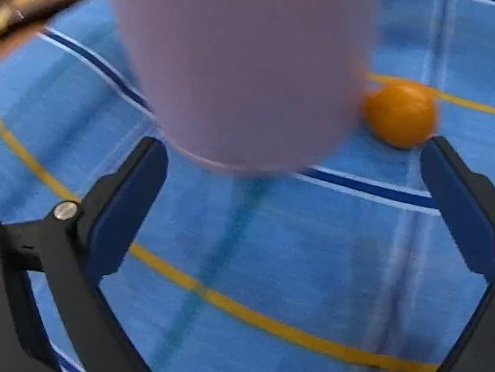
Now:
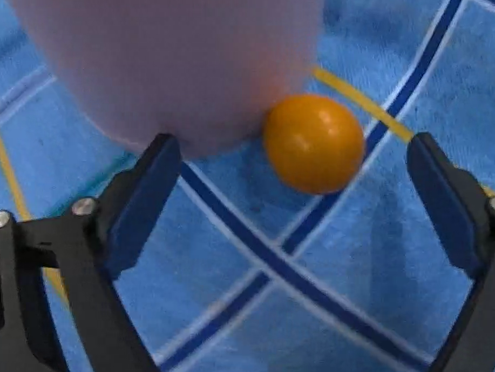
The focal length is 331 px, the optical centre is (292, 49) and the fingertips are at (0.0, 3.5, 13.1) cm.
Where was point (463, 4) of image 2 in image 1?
[450, 0]
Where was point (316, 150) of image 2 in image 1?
[413, 114]
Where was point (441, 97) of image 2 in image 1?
[456, 65]
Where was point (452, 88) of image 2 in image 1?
[462, 57]
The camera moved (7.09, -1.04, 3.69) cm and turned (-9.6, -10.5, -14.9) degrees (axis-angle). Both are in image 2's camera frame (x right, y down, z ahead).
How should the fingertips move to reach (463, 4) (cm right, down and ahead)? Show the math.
In image 1: (450, 0)
Lens distortion: large, but it has little effect on this depth
Corrected for the turn = (450, 0) rotated by (9.6, 10.5, 14.9) degrees = (556, -9)
Disparity in x = 556 - 463 = 93 px
Pixels from centre = 556 - 292 = 264 px
Depth = (focal length * move right - pixels from centre * move ahead) / disparity = (331 * 7.09 - 264 * 3.69) / 93 = (2346.79 - 974.16) / 93 = 1372.63 / 93 = 14.8 cm
Right of the camera: about 8.5 cm
Down from the camera: about -2.2 cm
Offset = (right, down, depth) - fingertips = (8.5, -2.2, 14.8) - (0.0, 3.5, 13.1) = (8.5, -5.7, 1.7) cm
If I closed now, would that point be between the fingertips? no
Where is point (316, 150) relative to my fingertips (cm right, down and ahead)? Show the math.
In image 1: (413, 114)
Lens distortion: small
Corrected for the turn = (413, 114) rotated by (9.6, 10.5, 14.9) degrees = (467, 100)
Disparity in x = 467 - 316 = 151 px
Pixels from centre = 467 - 292 = 175 px
Depth = (focal length * move right - pixels from centre * move ahead) / disparity = (331 * 7.09 - 175 * 3.69) / 151 = (2346.79 - 645.75) / 151 = 1701.04 / 151 = 11.3 cm
Right of the camera: about 0.9 cm
Down from the camera: about 3.6 cm
Offset = (right, down, depth) - fingertips = (0.9, 3.6, 11.3) - (0.0, 3.5, 13.1) = (0.9, 0.1, -1.8) cm
If I closed now, would that point be between the fingertips? yes
